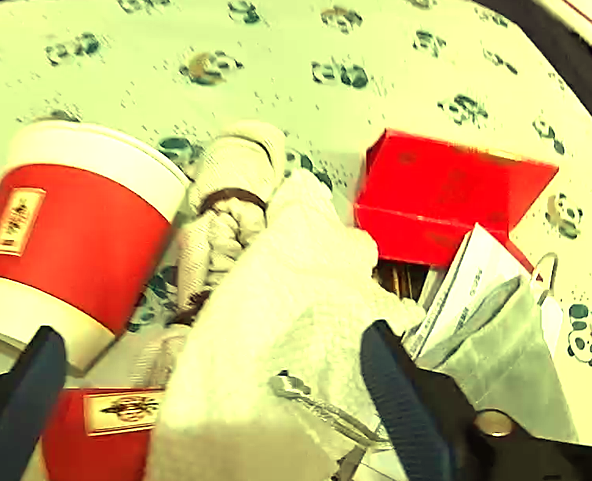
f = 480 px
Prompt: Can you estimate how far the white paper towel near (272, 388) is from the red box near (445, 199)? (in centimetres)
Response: Straight line: 13.7 cm.

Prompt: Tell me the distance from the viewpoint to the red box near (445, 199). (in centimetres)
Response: Roughly 22.2 cm from the viewpoint.

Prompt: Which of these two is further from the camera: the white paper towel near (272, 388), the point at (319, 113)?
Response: The farther one is the point at (319, 113).

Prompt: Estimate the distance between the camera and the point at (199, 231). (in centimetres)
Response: 17.1 cm, roughly.

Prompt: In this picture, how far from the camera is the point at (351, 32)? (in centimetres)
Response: I'd say 31.6 cm.

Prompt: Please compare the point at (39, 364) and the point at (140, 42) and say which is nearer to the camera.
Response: The nearer one is the point at (39, 364).

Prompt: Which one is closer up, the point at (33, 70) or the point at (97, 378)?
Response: I'd say the point at (97, 378).

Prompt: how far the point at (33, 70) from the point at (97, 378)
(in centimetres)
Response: I get 19.5 cm.

